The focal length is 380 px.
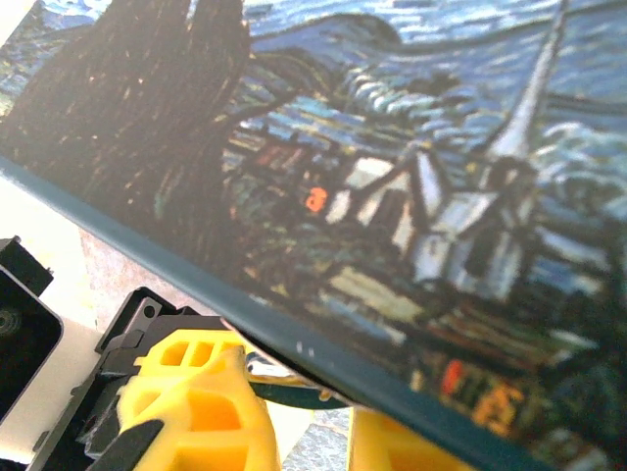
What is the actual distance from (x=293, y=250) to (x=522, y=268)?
0.118 ft

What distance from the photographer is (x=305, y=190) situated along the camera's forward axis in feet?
0.225

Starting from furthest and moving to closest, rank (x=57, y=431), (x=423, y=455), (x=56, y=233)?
(x=56, y=233)
(x=57, y=431)
(x=423, y=455)

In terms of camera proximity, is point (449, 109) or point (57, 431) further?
point (57, 431)

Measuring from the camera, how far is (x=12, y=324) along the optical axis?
12.7 centimetres

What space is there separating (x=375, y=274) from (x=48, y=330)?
0.134 metres

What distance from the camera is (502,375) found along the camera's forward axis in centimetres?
5.3

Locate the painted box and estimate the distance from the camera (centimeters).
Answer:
(392, 177), 6.6 centimeters

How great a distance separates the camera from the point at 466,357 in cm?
5.5

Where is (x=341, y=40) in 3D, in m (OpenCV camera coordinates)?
(0.005, -0.038, 0.075)

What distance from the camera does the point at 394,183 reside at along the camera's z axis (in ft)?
0.214

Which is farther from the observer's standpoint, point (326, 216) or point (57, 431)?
point (57, 431)

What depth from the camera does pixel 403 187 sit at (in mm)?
65

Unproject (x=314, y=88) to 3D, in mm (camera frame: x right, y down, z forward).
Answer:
(0, -28, 74)

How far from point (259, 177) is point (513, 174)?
1.72 inches

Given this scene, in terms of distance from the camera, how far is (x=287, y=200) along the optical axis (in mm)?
69

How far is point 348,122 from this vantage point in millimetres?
71

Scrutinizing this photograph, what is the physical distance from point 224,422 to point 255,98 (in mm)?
60
